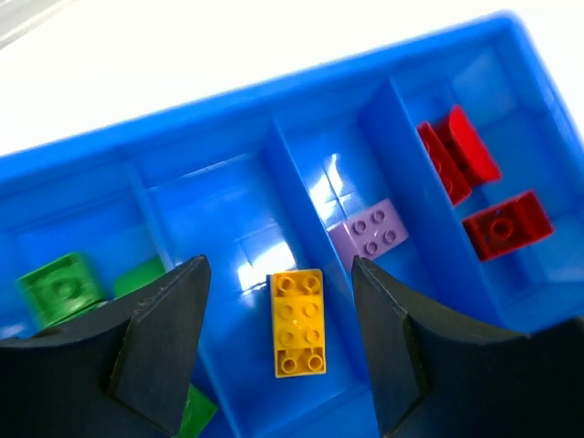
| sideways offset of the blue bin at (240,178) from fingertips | Left 3.1 centimeters |
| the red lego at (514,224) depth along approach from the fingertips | 6.9 centimeters |
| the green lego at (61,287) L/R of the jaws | Left |
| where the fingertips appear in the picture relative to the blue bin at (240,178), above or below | Below |
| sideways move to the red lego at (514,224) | Right 15.5 centimeters |
